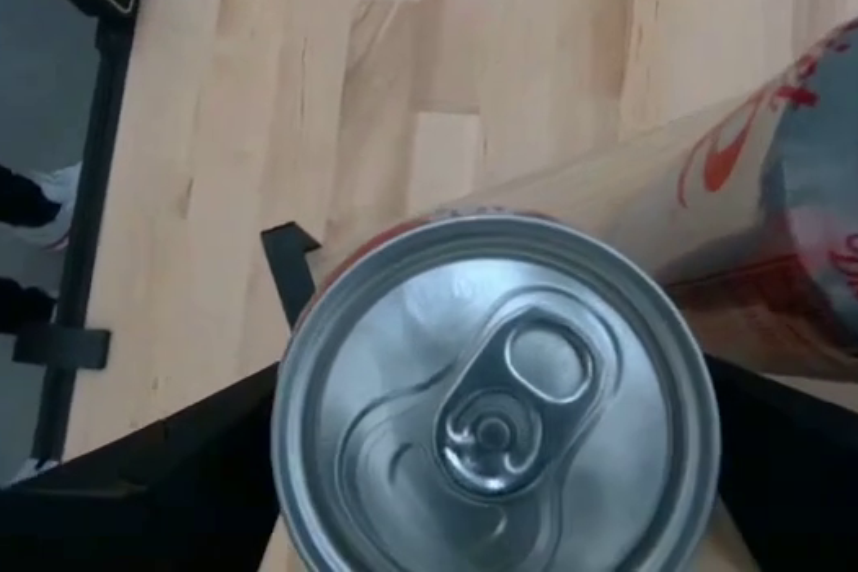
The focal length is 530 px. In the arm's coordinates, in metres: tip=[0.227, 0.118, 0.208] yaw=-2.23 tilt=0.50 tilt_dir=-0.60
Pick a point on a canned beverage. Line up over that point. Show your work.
Canned beverage: at (496, 419)
Going straight down, the gripper lands at: (501, 372)
Offset right in the picture ≈ -0.004 m
Offset up in the picture ≈ -0.005 m
Picture right, in the arm's axes = (cos(yaw), sin(yaw)) = (cos(-2.23), sin(-2.23)) = (-0.612, -0.790)
Picture up, in the arm's axes = (-sin(yaw), cos(yaw)) = (0.790, -0.612)
Move = offset right × picture right + offset up × picture up = -0.004 × (-0.612, -0.790) + (-0.005) × (0.790, -0.612) = (-0.002, 0.006) m
Target = tip + move = (0.227, 0.118) + (-0.002, 0.006) = (0.225, 0.124) m
Length of the move = √((-0.002)² + 0.006²) = 0.006 m
Lined up before moving (within 0.02 m)? 0.006 < 0.02, so yes
